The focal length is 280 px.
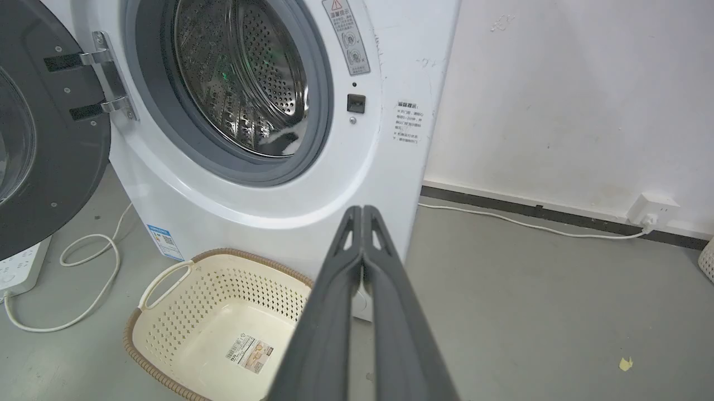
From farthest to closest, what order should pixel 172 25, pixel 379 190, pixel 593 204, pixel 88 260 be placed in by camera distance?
pixel 593 204 > pixel 88 260 > pixel 172 25 > pixel 379 190

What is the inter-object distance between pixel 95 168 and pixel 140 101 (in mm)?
138

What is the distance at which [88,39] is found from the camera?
39.6 centimetres

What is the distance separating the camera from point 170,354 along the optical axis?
50.5 centimetres

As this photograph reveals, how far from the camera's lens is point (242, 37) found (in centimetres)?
42.2

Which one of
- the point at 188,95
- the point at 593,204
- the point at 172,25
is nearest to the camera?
the point at 172,25

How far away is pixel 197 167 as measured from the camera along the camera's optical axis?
495 millimetres

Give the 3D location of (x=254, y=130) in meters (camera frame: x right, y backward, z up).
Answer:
(-0.192, -0.514, 0.127)

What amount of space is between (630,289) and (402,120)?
32.76 inches

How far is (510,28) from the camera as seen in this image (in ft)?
2.177

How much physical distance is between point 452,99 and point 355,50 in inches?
22.73

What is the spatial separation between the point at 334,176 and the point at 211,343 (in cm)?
45.2

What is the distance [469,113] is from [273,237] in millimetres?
650

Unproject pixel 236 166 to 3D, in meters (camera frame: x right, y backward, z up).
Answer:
(-0.214, -0.488, 0.057)

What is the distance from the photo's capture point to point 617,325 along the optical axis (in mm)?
603

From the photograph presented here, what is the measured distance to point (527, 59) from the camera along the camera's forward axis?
2.240ft

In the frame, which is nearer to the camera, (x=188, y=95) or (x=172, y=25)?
(x=172, y=25)

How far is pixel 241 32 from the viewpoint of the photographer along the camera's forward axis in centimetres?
41.6

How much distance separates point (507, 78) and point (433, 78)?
0.583m

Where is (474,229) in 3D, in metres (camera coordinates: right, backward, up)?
(0.374, -0.855, -0.099)

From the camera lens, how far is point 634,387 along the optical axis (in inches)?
19.66

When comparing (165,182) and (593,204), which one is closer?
(165,182)

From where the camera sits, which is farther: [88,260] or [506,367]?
[88,260]
